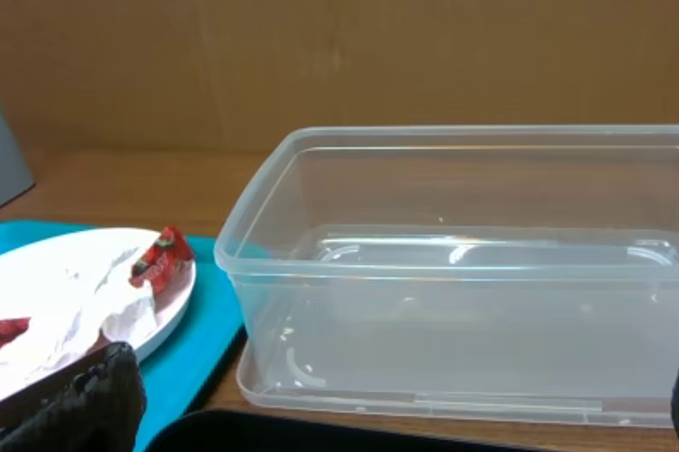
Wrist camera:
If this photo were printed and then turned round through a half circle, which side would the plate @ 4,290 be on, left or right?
Right.
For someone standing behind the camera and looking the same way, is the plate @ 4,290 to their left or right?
Left.
